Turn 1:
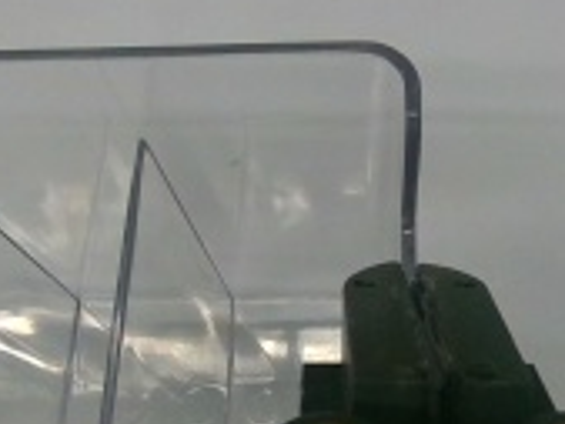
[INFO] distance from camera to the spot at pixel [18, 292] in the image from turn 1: 217 mm
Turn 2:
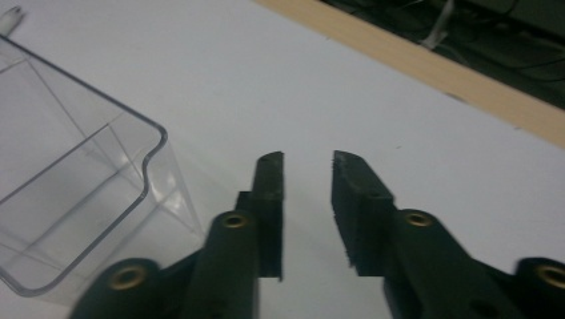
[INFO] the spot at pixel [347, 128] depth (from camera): 243 mm
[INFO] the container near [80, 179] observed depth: 199 mm
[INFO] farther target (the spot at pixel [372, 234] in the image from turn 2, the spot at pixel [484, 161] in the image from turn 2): The spot at pixel [484, 161] in the image from turn 2
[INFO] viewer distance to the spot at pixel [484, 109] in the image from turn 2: 300 mm
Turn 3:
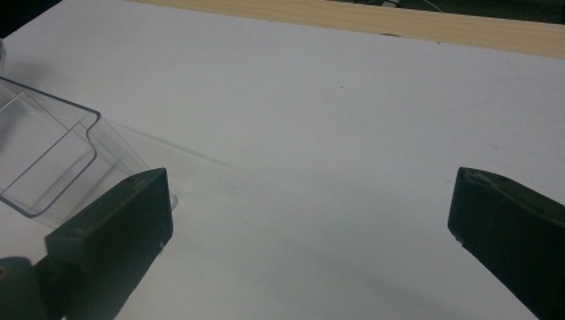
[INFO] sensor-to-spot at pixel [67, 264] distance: 55 mm
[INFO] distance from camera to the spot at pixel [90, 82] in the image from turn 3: 351 mm
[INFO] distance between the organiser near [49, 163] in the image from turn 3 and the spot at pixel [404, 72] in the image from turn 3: 362 mm
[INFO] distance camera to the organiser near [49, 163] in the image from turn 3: 285 mm
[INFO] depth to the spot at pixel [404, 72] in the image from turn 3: 283 mm
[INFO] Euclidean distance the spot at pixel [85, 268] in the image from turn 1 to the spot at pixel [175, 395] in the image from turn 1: 47 mm
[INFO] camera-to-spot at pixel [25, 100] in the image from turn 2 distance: 237 mm
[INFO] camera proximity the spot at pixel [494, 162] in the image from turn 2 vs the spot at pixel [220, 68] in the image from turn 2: The spot at pixel [494, 162] in the image from turn 2
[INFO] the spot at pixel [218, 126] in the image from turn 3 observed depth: 278 mm
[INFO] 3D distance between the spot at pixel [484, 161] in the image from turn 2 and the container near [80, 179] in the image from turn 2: 305 mm
